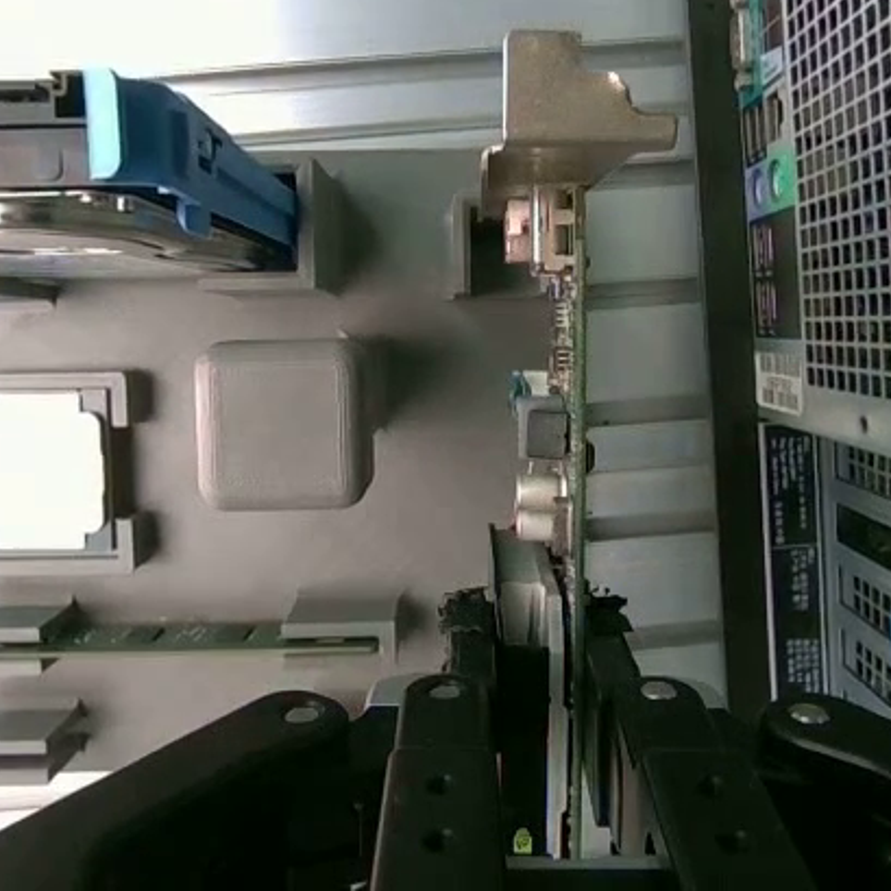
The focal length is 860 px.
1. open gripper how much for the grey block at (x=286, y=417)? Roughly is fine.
30 mm
